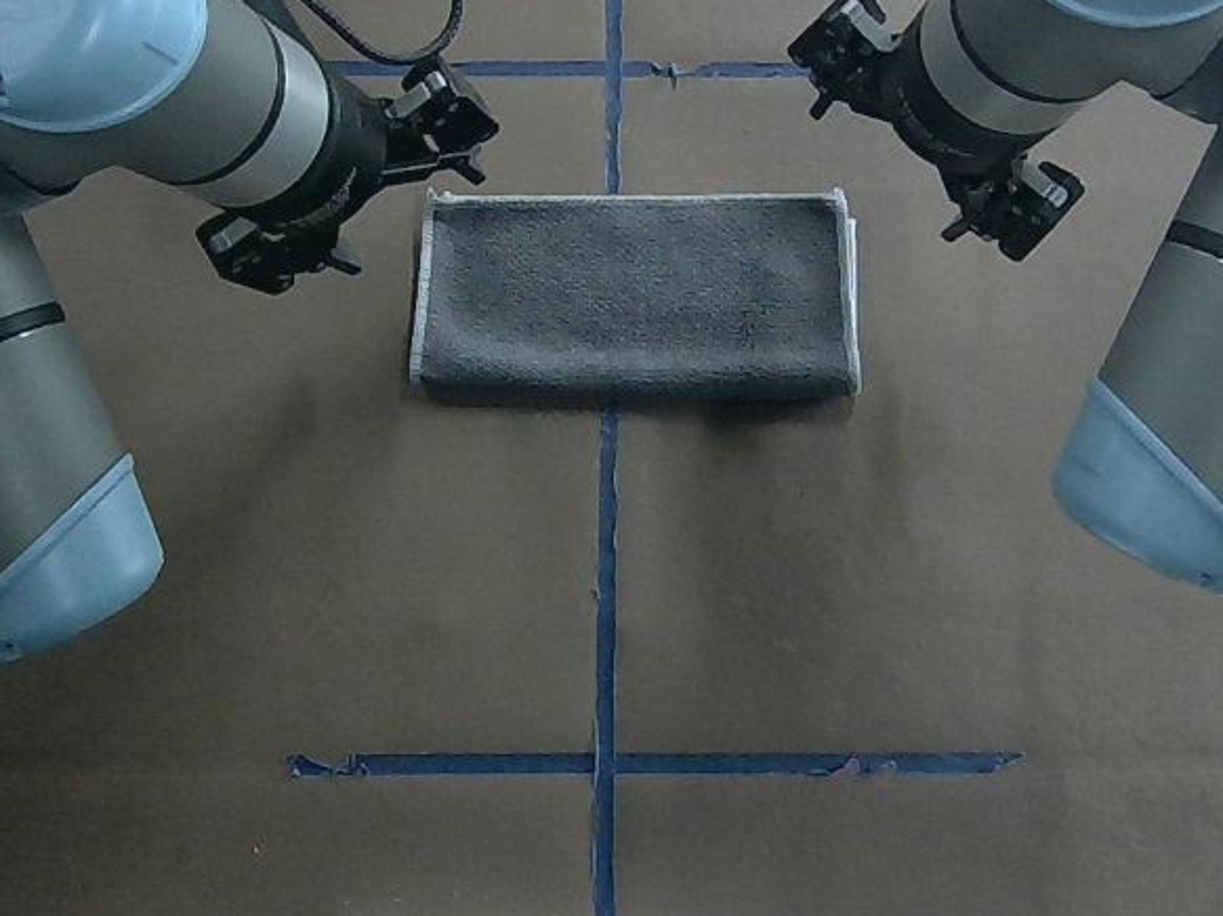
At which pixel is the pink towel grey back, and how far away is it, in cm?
(564, 297), 83.5 cm
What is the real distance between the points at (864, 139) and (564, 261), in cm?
19.6
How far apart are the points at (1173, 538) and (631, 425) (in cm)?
38.2
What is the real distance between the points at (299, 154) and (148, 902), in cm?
40.9
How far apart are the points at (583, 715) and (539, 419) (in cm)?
16.0
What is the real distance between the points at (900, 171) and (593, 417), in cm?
23.6
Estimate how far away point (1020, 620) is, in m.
0.79
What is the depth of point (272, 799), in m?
0.75
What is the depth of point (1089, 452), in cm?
50.3
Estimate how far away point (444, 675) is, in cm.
76.8
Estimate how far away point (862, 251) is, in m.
0.85
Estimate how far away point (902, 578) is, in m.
0.79
